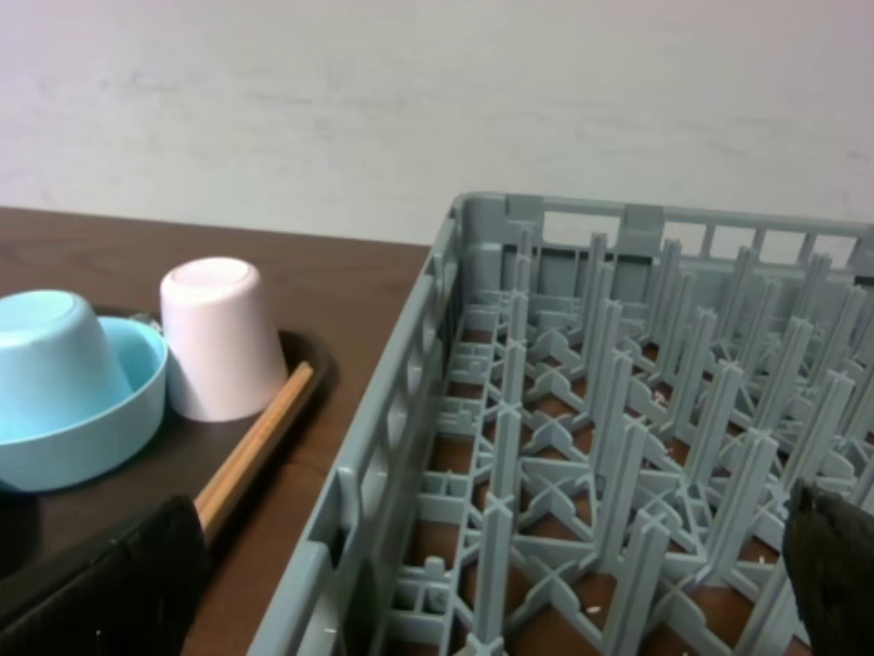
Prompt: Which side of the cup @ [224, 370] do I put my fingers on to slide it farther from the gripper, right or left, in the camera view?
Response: right

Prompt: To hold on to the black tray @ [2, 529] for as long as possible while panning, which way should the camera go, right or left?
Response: left

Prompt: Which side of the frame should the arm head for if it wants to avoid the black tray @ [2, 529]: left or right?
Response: right

